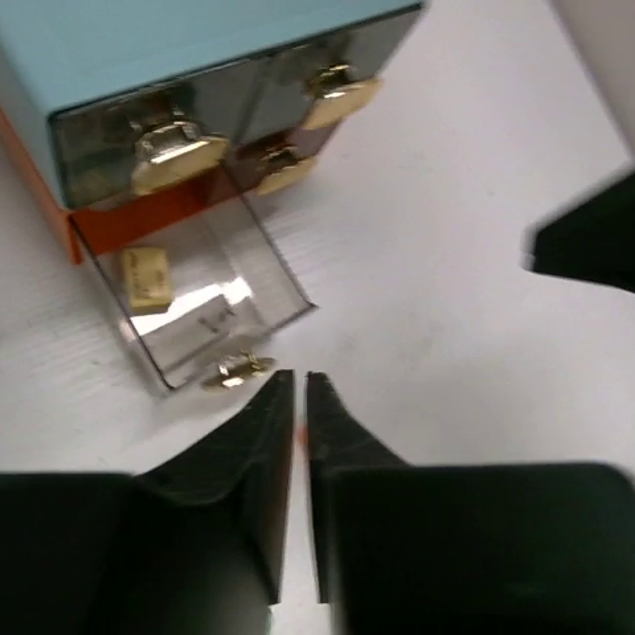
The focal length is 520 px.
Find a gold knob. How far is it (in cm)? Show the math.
Location: (338, 95)
Endpoints: (322, 70), (348, 115)
Span in pixels = √((348 - 322)² + (115 - 70)²) = 52 px
Actual span ≈ 2.4 cm
Distance = focal length × actual span / span in pixels = 520 × 2.4 / 52 = 24.0 cm
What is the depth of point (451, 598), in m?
0.030
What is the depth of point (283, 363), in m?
0.314
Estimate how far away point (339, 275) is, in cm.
34.0
